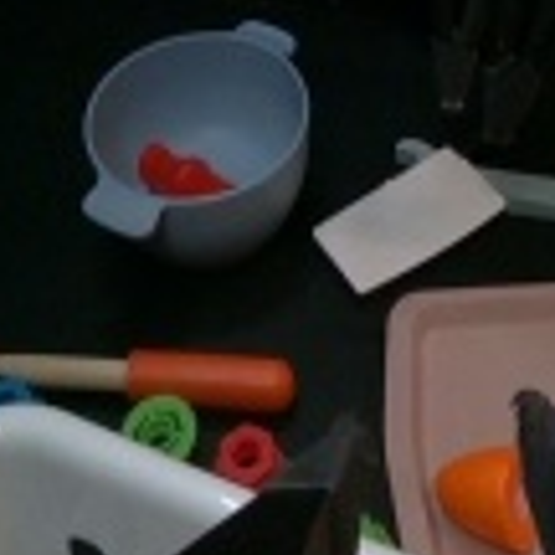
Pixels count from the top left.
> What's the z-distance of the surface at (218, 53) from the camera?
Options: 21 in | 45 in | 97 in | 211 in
21 in
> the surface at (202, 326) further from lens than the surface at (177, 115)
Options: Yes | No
No
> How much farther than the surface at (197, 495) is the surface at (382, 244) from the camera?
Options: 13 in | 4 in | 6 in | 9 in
9 in
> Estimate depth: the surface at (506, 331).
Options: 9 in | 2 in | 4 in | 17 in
17 in
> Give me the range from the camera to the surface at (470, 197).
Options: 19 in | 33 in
19 in
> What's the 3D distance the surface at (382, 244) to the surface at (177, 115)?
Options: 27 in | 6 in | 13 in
6 in
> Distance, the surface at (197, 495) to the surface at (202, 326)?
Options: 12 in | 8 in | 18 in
8 in
